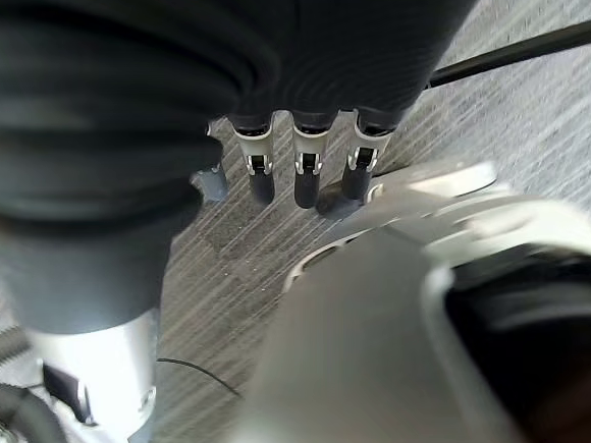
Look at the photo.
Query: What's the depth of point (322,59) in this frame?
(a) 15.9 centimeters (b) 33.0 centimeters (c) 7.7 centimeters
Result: c
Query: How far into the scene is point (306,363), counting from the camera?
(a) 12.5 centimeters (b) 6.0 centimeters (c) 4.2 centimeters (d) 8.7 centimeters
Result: a
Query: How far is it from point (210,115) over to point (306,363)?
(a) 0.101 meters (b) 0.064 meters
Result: a
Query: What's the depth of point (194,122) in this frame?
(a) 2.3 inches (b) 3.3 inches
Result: a
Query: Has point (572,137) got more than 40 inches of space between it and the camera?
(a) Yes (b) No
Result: b
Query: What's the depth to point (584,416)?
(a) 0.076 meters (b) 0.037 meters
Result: a
